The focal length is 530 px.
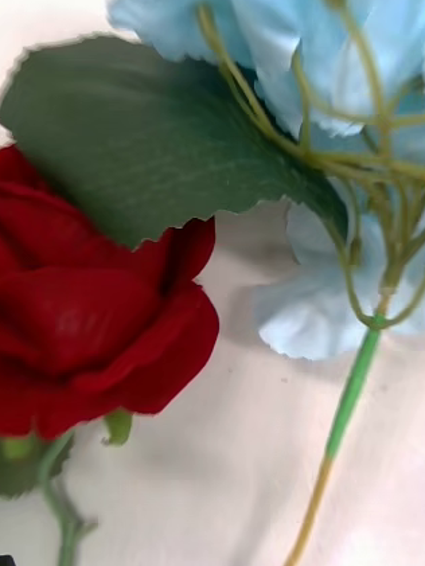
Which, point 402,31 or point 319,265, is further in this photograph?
point 319,265

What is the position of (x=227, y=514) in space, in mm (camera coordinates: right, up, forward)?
(6, -85, 190)

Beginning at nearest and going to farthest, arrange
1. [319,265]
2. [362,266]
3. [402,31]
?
[402,31]
[362,266]
[319,265]

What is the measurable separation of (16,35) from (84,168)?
10.6 centimetres

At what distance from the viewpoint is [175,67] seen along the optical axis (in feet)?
0.444

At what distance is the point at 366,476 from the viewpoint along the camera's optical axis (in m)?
0.174

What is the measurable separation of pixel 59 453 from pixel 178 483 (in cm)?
4.9

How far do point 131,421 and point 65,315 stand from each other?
5.9 centimetres

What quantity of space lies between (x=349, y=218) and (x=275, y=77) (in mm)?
44

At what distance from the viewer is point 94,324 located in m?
0.138

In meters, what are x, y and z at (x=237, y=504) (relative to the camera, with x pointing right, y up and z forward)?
(0.009, -0.081, 0.188)

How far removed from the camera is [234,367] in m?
0.184

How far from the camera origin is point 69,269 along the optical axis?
13.2 cm

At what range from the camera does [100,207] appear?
12.3 cm

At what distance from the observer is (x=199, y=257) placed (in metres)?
0.158

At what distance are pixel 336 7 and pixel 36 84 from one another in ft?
0.251

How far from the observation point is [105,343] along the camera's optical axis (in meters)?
0.141

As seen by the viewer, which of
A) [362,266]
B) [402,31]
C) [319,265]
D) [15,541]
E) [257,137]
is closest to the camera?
[402,31]

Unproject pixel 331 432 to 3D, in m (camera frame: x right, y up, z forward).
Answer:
(0.039, -0.049, 0.169)

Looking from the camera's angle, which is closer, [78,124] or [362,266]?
[78,124]

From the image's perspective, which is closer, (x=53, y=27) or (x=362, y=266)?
(x=362, y=266)

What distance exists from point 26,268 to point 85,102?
0.139ft

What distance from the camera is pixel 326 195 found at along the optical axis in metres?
0.131
